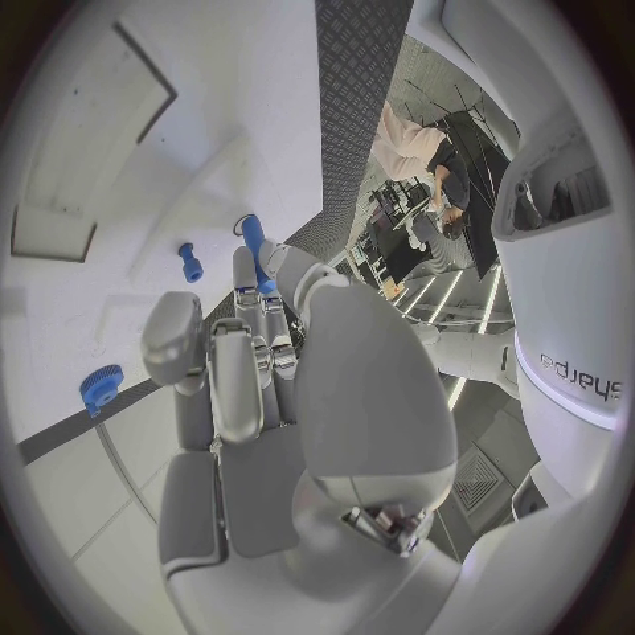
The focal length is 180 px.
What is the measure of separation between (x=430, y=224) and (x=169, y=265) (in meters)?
2.77

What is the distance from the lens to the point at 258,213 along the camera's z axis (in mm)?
145

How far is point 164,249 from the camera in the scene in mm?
94

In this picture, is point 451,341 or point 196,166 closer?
point 196,166

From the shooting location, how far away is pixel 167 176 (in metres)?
0.06

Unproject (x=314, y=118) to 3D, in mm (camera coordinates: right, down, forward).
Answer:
(2, -112, 95)

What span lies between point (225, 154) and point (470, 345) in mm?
506

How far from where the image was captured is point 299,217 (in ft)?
0.69

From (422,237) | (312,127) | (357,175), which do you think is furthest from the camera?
(422,237)

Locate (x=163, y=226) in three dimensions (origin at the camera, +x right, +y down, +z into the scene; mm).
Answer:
(-89, -44, 80)

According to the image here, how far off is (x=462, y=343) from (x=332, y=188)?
0.41m

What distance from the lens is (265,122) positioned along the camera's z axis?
78 mm

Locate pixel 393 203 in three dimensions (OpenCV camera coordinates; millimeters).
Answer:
(1117, -1249, 2095)

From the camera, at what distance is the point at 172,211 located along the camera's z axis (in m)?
0.08

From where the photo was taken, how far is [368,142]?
155 millimetres

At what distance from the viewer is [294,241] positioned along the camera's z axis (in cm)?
26.5

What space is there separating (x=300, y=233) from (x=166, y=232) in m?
0.20

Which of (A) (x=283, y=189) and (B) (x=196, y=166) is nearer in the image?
(B) (x=196, y=166)

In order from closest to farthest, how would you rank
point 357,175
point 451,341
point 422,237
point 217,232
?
point 217,232 < point 357,175 < point 451,341 < point 422,237

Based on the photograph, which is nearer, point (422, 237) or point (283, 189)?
point (283, 189)

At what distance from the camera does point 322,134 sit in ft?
0.38

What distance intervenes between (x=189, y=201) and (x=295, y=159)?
0.08m
